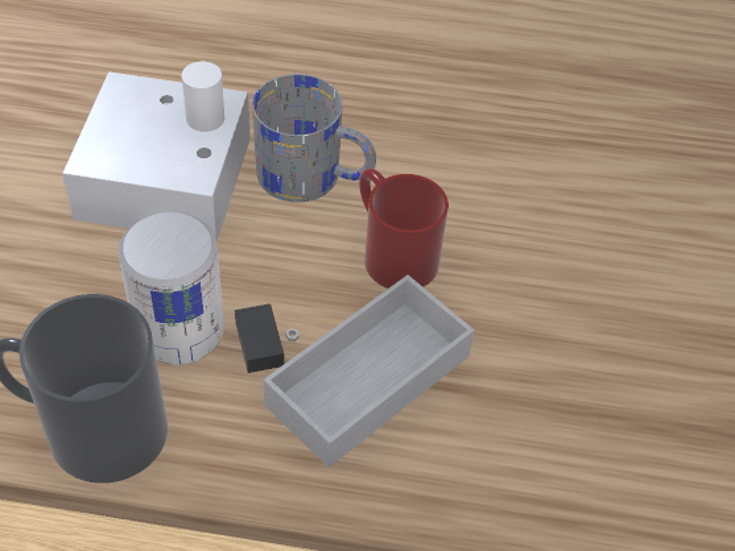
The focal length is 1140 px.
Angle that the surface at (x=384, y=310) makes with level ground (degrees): 89°
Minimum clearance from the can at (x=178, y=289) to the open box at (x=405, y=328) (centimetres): 7 cm
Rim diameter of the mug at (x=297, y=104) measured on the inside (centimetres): 8 cm
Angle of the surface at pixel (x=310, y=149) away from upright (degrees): 1°
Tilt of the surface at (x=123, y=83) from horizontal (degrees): 0°
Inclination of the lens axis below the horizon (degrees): 51°
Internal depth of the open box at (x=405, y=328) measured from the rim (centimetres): 3 cm
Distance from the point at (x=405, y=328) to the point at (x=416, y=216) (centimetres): 11 cm
